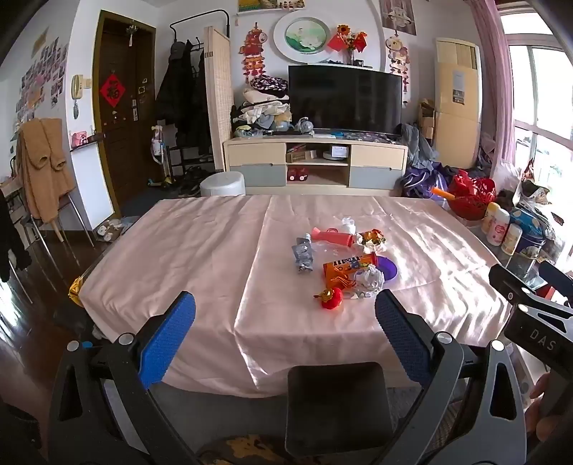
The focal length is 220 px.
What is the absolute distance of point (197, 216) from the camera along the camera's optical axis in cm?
61.1

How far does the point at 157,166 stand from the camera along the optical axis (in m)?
2.050

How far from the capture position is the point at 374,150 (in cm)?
152.5

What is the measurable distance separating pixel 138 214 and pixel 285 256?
1715 millimetres

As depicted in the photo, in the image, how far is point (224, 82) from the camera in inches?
57.41

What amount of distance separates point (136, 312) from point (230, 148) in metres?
1.527

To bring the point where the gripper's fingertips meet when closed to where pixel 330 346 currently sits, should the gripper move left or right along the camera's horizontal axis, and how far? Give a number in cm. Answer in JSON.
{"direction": "right", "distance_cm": 6.7}

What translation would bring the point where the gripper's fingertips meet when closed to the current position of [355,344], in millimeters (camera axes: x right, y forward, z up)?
(108, 171, -145)

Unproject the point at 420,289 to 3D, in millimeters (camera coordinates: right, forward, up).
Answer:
(242, 338, -108)

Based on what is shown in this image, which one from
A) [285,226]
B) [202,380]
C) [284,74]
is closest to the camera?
[202,380]

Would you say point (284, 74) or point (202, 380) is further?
point (284, 74)

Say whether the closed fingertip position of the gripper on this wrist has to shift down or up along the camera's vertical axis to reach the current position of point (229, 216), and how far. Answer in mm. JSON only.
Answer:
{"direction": "up", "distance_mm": 72}

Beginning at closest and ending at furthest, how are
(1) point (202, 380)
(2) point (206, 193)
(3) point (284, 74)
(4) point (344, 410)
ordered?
(4) point (344, 410)
(1) point (202, 380)
(2) point (206, 193)
(3) point (284, 74)

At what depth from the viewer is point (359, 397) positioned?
0.303 meters

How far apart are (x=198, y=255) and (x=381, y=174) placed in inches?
62.27

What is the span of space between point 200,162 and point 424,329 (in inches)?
85.87

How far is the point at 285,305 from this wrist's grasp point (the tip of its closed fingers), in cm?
21.9

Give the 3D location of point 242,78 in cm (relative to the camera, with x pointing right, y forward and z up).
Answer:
(-42.7, 172.3, 146.2)

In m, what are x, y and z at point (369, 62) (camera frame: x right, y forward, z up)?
(0.792, 1.556, 1.623)

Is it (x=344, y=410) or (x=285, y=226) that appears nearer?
(x=344, y=410)

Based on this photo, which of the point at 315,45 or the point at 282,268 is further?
the point at 315,45

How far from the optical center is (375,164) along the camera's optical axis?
157.8 centimetres

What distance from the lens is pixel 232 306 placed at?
329 millimetres

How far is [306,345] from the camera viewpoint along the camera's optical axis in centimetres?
30.2

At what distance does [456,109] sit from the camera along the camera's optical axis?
1307 millimetres

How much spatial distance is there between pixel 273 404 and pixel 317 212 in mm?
559

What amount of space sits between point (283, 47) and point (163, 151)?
5.186ft
